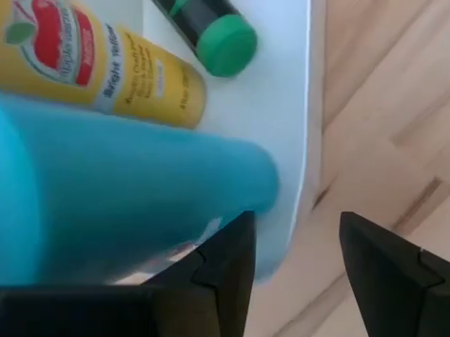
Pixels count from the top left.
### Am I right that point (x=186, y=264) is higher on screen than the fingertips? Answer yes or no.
no

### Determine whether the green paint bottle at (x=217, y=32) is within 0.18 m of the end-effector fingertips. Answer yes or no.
yes

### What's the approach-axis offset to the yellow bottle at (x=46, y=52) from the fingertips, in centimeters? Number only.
1.1

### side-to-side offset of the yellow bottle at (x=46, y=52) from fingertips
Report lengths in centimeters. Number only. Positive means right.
-8.5

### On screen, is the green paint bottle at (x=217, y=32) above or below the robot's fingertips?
above

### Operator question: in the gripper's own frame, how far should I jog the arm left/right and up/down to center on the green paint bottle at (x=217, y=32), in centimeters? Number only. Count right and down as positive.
[-3.8, -7.0]

